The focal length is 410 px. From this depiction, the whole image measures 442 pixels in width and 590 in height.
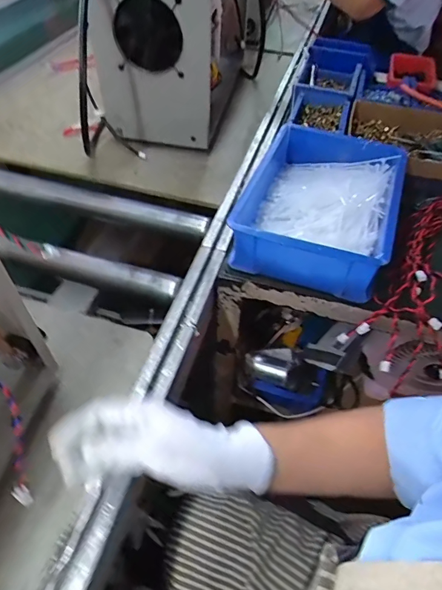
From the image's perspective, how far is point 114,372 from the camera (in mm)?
496

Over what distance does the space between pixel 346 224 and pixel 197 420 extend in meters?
0.381

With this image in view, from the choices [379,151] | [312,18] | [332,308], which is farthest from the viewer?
[312,18]

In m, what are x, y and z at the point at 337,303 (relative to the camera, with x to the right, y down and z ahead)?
(0.161, 0.011, 0.566)

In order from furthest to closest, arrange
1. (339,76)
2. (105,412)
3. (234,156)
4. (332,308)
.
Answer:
(339,76), (234,156), (332,308), (105,412)

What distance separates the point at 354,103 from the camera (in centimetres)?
80.8

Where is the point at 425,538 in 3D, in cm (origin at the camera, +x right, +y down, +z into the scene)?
(11.8, 14.1, 23.7)

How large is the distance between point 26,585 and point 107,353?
23.8 cm

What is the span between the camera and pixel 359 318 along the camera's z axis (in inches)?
22.66

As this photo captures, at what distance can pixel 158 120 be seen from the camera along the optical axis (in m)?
0.776

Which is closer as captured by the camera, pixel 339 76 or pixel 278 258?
pixel 278 258

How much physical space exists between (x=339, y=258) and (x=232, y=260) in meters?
0.151

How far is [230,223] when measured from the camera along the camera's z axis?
0.536m

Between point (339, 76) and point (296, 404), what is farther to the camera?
point (339, 76)

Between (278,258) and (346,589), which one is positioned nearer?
(346,589)

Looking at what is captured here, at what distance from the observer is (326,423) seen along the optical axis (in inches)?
15.06

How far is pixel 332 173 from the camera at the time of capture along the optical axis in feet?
2.267

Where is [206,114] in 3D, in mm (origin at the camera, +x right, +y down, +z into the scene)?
(-26, -330, 750)

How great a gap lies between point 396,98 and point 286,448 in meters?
0.843

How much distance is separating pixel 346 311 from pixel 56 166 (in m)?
0.600

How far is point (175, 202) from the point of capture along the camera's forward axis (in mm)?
715

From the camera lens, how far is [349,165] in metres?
0.694

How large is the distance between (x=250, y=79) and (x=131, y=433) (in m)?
1.000
